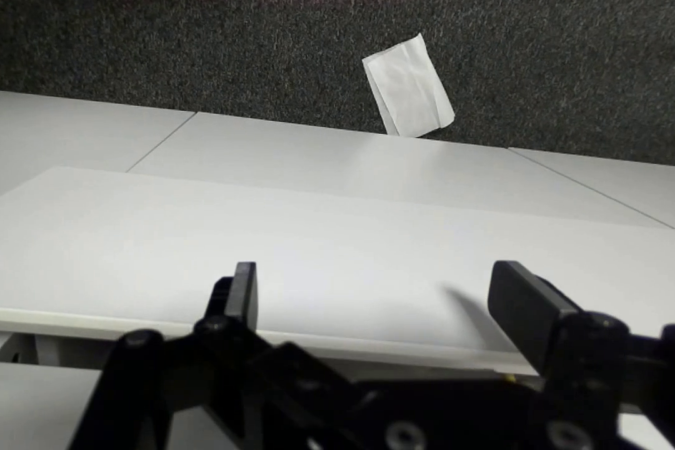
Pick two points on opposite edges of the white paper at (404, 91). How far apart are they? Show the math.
True size ≈ 13.5 cm
Endpoints: (377, 103), (438, 77)
Size in the image = sqrt((438 - 377)^2 + (103 - 77)^2) = 66 px
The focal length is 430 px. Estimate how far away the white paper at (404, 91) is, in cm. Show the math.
Depth = focal length * true size / size in the image = 430 * 13.5 / 66 = 88.0 cm
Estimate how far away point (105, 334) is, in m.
0.17
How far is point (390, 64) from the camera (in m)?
0.90
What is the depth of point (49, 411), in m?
0.19
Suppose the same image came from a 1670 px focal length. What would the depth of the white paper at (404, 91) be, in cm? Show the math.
Depth = focal length * true size / size in the image = 1670 * 13.5 / 66 = 341.6 cm
